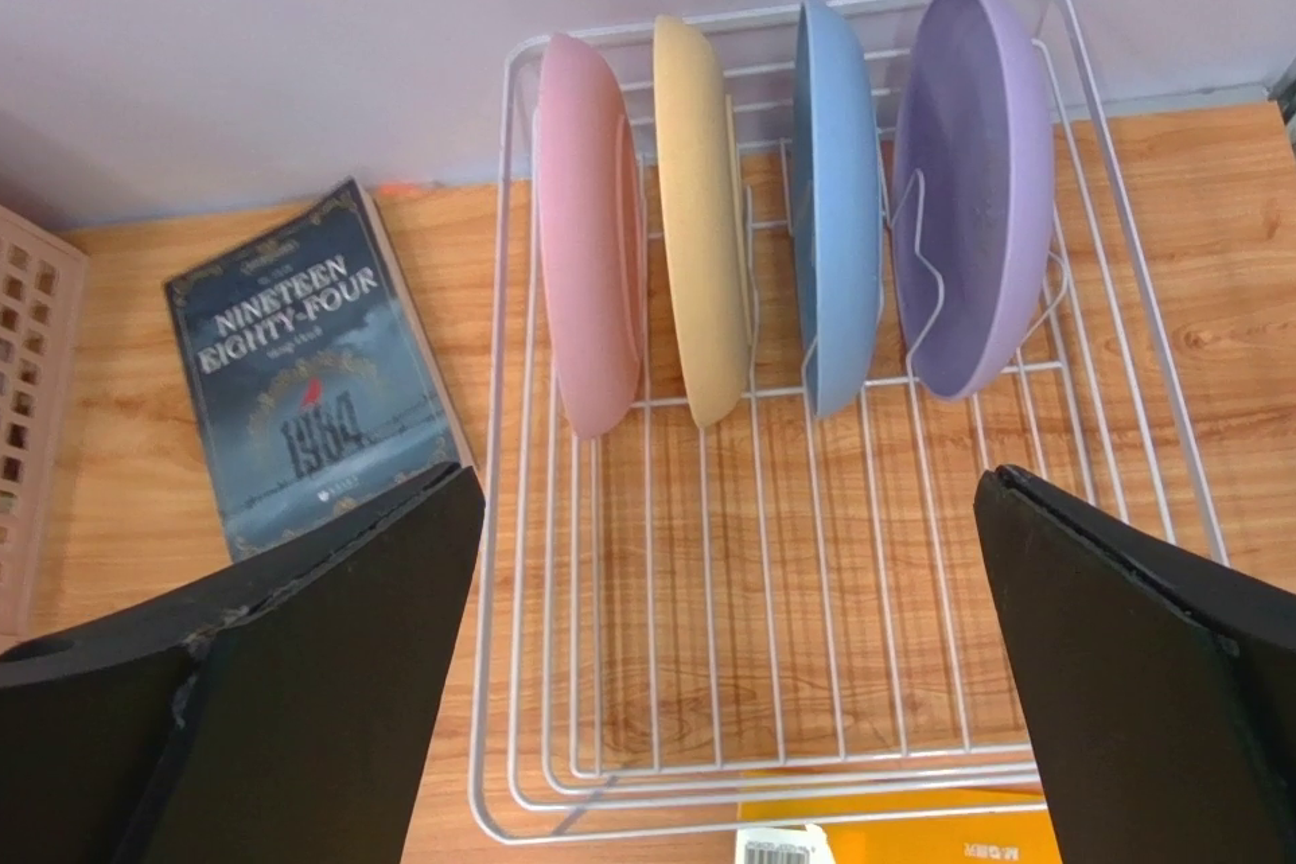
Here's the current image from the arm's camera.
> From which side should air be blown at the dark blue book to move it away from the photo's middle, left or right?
right
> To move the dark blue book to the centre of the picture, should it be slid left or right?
right
